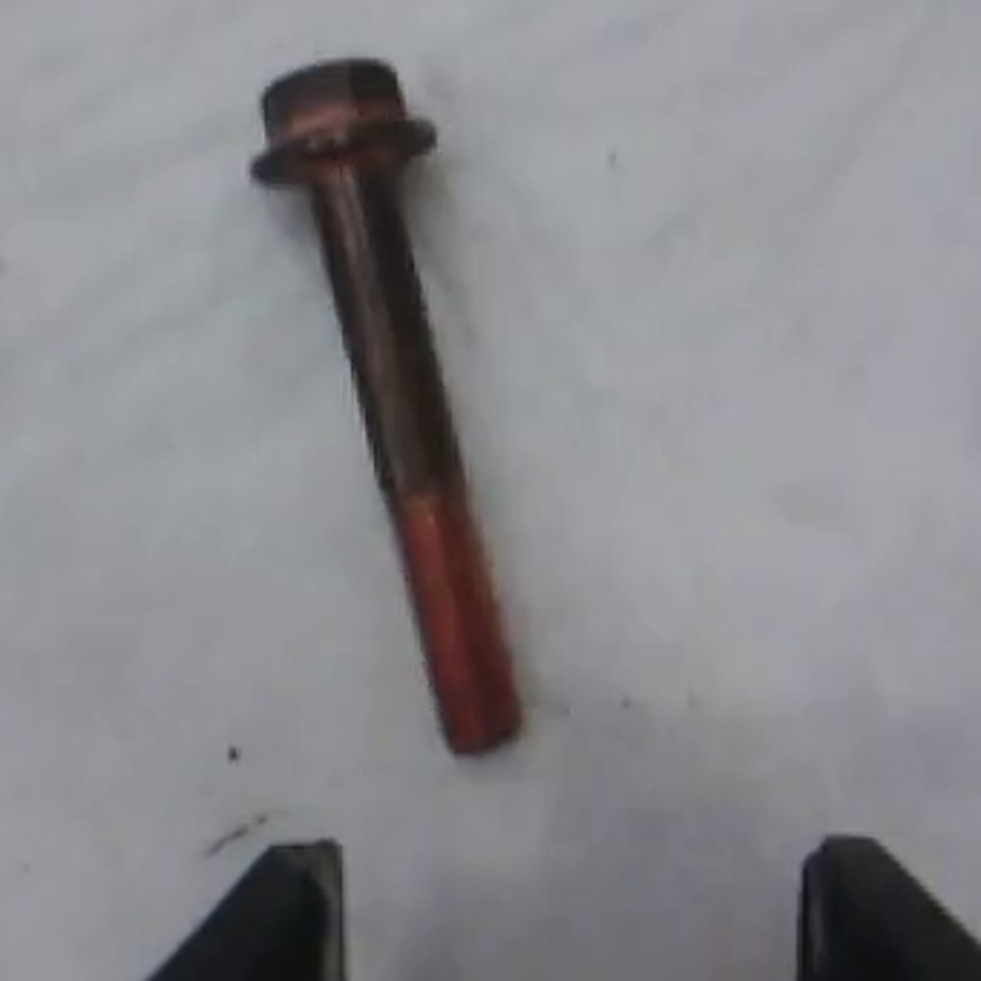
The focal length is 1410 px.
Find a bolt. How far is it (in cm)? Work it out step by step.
Location: (392, 401)
Edge pixels: (314, 67), (506, 628)
Span in the image = √((506 − 314)² + (628 − 67)²) = 593 px
Real span ≈ 6.6 cm
Depth = focal length × real span / span in the image = 1410 × 6.6 / 593 = 15.7 cm
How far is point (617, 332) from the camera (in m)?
0.17
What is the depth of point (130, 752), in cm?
17.0
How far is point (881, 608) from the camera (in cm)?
16.6
